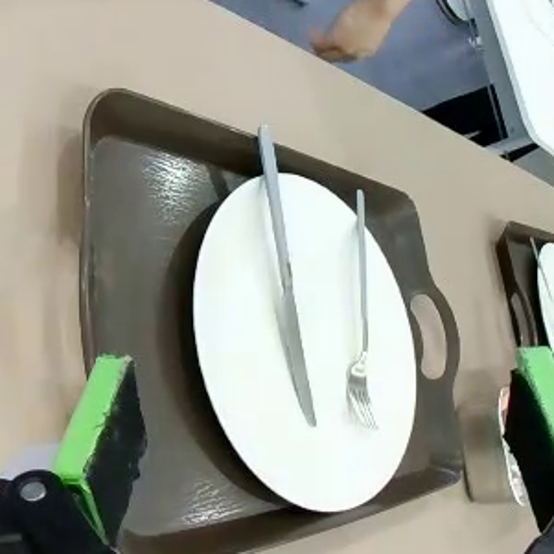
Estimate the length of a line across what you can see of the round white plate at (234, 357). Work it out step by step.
Actual size ≈ 24.6 cm
Edge pixels: (279, 179), (330, 510)
Size in pixels = sqrt((330 - 279)^2 + (510 - 179)^2) = 335 px
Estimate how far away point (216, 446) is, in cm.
39.7
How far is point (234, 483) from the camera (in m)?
0.396
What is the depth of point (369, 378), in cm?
52.6
